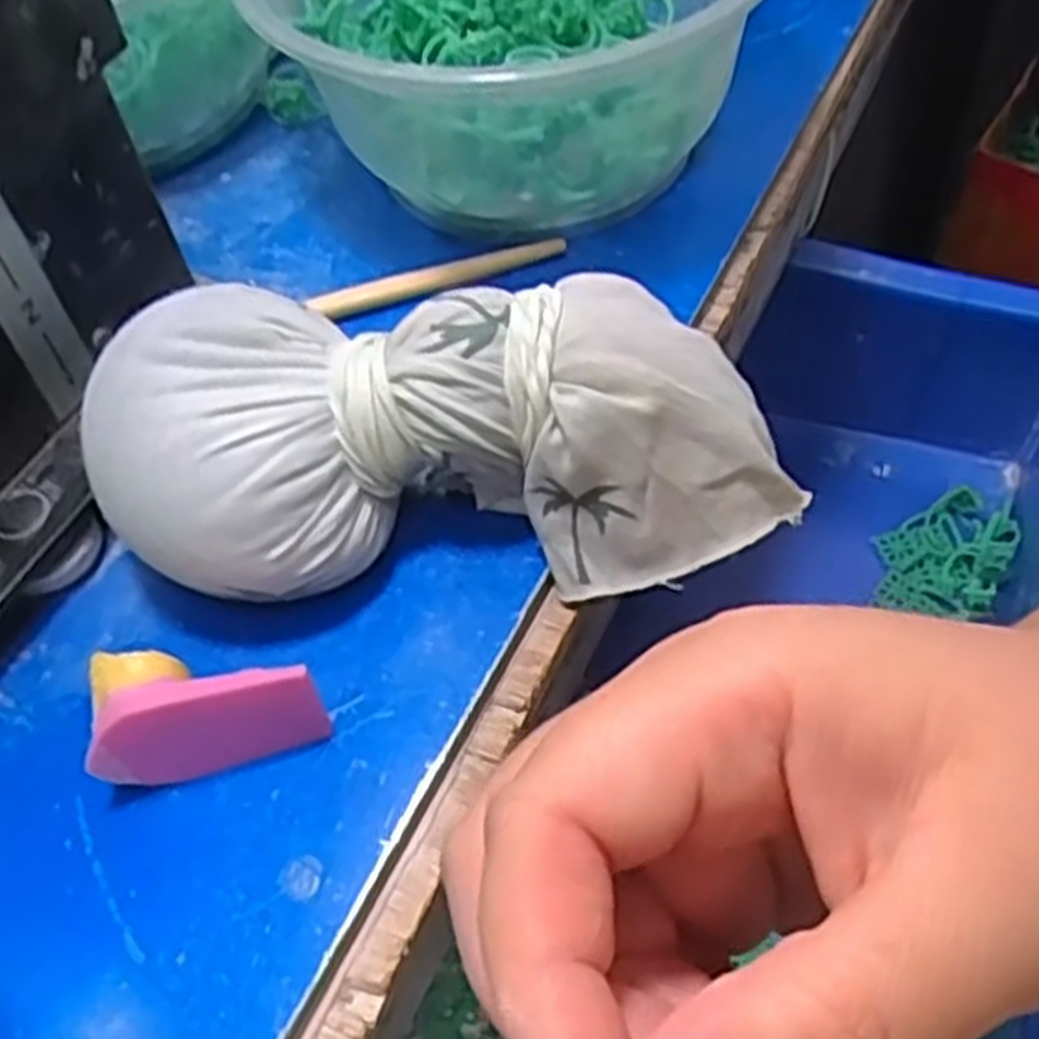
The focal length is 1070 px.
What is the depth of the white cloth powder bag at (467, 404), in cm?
22.0
